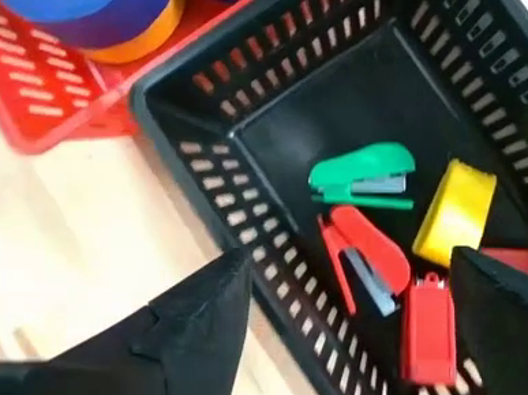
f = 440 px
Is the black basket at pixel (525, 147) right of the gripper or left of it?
Right
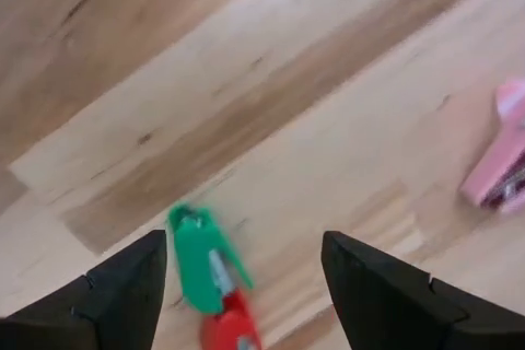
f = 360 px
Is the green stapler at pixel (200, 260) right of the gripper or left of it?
Left
